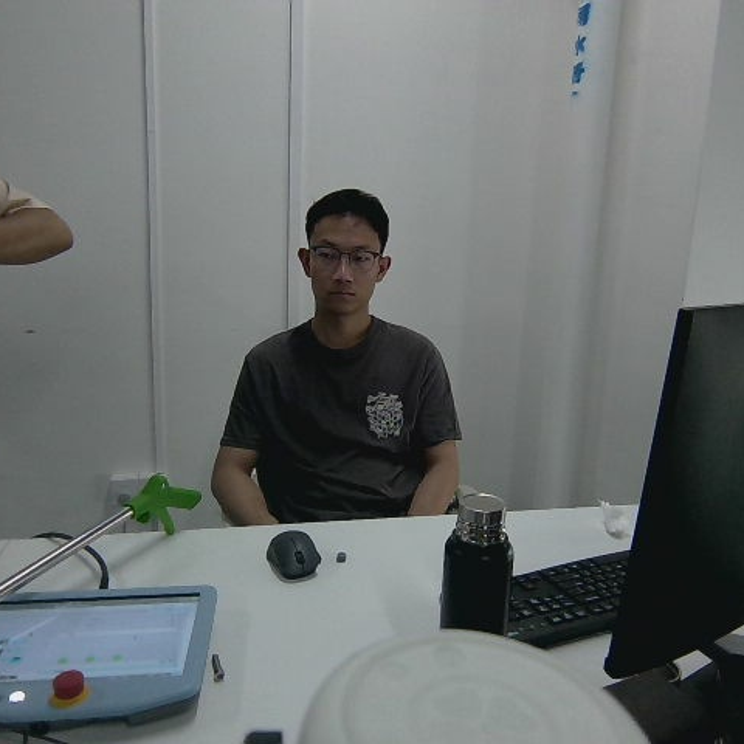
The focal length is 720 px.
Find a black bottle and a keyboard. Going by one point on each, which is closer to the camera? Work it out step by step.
Black bottle: at (478, 566), depth ~ 70.6 cm
Keyboard: at (563, 603), depth ~ 92.8 cm
Depths: 70.6 < 92.8
Answer: black bottle
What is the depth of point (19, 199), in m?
1.414
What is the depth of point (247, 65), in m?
2.141
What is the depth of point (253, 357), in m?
1.575
